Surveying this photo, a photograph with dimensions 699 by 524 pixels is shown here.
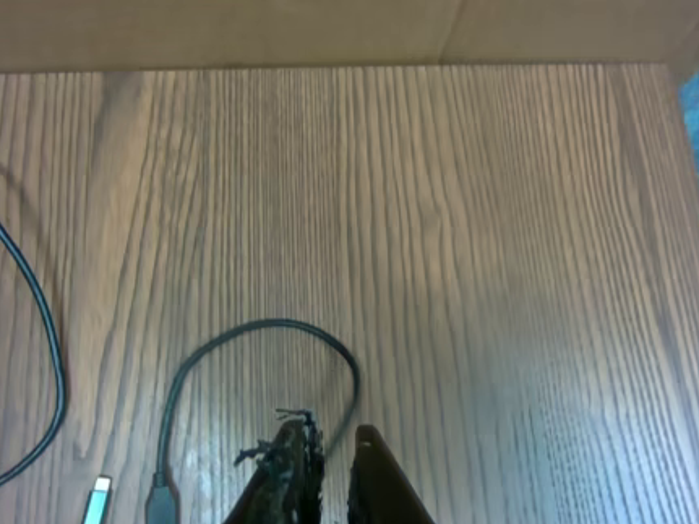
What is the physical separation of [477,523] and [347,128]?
266 millimetres

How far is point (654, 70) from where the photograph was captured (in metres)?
0.401

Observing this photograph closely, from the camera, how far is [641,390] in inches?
13.30

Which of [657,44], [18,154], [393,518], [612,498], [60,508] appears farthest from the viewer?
[657,44]

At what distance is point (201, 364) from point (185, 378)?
1.3cm

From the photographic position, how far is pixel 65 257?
33.2 cm

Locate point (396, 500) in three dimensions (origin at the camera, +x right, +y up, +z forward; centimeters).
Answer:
(0.6, -2.9, 6.5)

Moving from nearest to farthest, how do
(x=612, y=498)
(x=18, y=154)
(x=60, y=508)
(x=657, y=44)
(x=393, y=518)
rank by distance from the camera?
1. (x=393, y=518)
2. (x=60, y=508)
3. (x=612, y=498)
4. (x=18, y=154)
5. (x=657, y=44)

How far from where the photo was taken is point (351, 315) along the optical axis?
33.7 cm

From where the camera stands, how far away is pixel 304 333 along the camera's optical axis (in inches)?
13.06

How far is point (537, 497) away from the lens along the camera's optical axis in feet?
1.041

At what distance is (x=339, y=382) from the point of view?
0.326 meters

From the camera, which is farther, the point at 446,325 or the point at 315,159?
the point at 315,159

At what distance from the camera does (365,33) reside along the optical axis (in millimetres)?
358

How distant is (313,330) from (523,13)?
9.75 inches

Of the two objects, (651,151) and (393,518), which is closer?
(393,518)

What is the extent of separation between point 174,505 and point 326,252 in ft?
0.576

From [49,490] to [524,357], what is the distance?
295 millimetres

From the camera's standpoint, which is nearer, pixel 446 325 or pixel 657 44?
pixel 446 325

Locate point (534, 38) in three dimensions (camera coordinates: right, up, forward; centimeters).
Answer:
(13.0, 15.8, 36.9)

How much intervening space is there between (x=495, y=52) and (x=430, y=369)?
23.2cm

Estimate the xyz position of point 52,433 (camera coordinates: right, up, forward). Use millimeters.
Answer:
(-172, -100, 302)

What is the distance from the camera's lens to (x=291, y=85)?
1.231 ft
